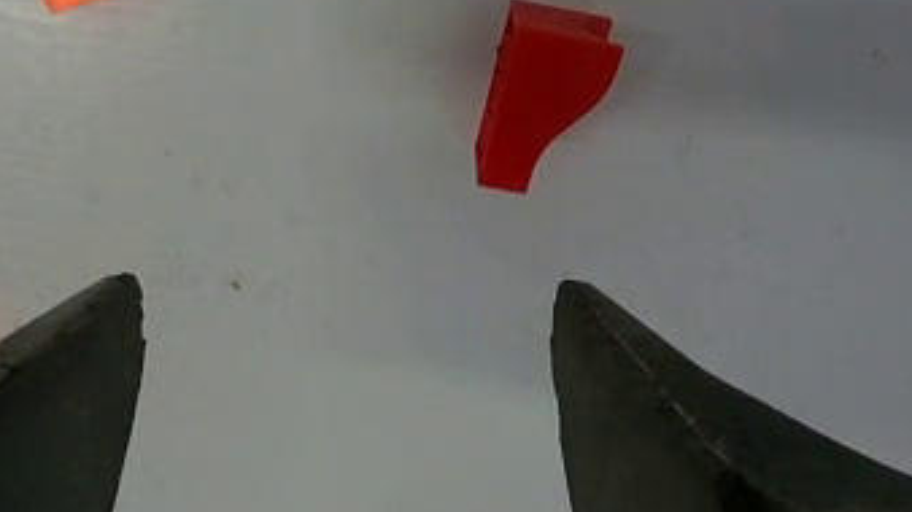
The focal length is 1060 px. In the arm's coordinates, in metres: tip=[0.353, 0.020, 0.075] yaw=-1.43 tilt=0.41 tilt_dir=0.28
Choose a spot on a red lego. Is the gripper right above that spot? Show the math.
Red lego: at (559, 57)
Going straight down, the gripper lands at: (376, 116)
Offset right in the picture ~ 0.033 m
Offset up in the picture ~ 0.019 m
Picture right, in the arm's axes = (cos(yaw), sin(yaw)) = (cos(-1.43), sin(-1.43)) = (0.140, -0.990)
Picture up, in the arm's axes = (-sin(yaw), cos(yaw)) = (0.990, 0.140)
Move = offset right * picture right + offset up * picture up = 0.033 * (0.140, -0.990) + 0.019 * (0.990, 0.140) = (0.023, -0.030) m
Target = tip + move = (0.353, 0.020) + (0.023, -0.030) = (0.376, -0.010) m
Distance to move = sqrt(0.023**2 + (-0.030)**2) = 0.038 m
Lined up (within 0.02 m)? 0.038 >= 0.02, so no
